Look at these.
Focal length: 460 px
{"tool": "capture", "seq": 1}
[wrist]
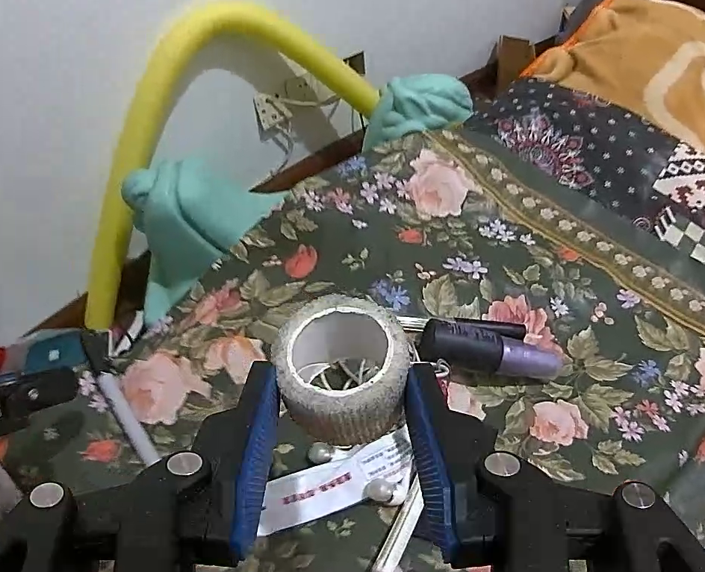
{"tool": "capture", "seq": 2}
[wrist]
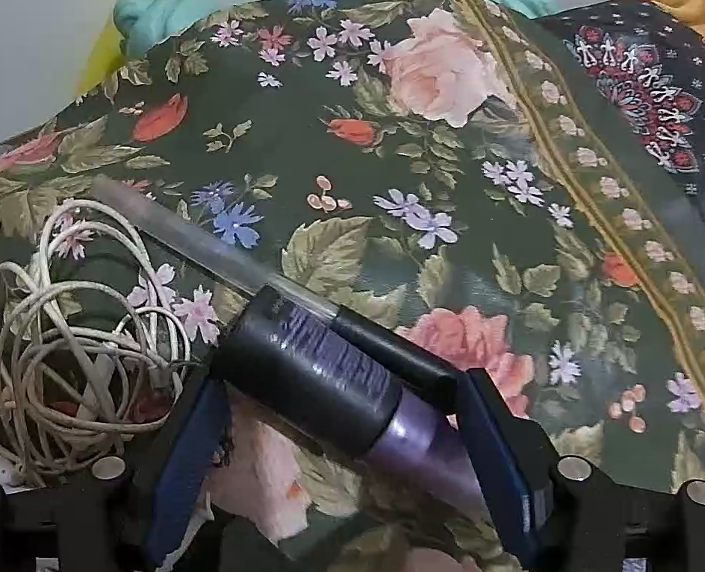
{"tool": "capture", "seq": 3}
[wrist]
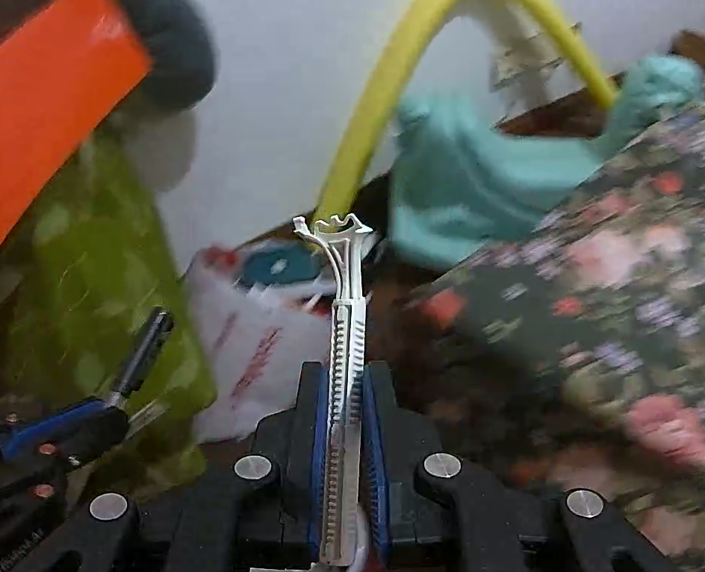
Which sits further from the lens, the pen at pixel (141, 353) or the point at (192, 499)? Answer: pen at pixel (141, 353)
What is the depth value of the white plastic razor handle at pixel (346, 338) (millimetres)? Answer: 131
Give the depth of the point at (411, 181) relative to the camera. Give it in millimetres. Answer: 804
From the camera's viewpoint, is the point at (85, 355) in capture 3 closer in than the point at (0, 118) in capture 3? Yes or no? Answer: No
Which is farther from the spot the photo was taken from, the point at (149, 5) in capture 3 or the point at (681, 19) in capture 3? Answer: point at (681, 19) in capture 3
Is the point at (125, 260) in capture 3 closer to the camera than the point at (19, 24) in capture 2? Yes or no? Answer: Yes
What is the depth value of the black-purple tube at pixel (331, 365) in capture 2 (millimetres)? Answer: 105
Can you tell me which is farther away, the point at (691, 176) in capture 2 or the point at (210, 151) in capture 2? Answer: point at (691, 176) in capture 2
